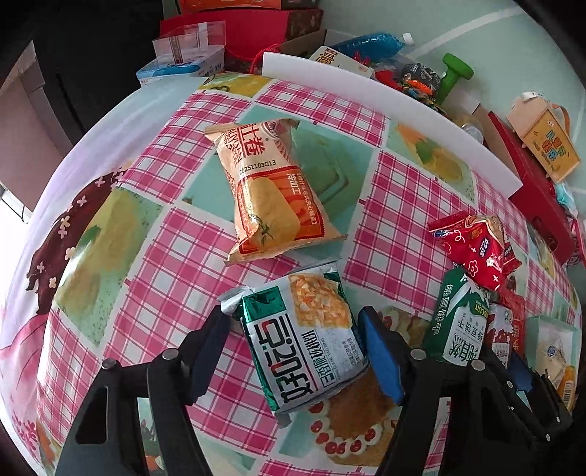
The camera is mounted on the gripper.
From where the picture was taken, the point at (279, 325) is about 9.8 cm away.
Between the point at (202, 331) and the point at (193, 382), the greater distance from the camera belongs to the point at (202, 331).
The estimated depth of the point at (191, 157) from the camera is 15.2 cm.
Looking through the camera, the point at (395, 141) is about 18.1 cm away.
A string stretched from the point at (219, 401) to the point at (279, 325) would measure 6.3 cm.
